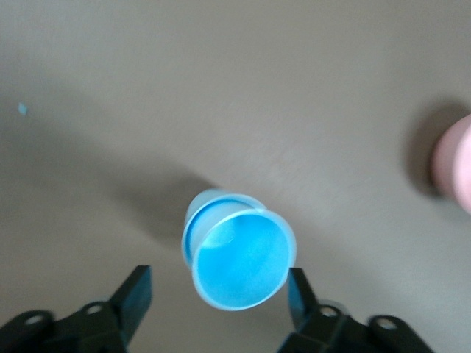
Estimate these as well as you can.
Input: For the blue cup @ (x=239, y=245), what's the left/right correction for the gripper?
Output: right by 12 mm
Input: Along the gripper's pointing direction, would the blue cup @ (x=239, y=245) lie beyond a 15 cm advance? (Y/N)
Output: N
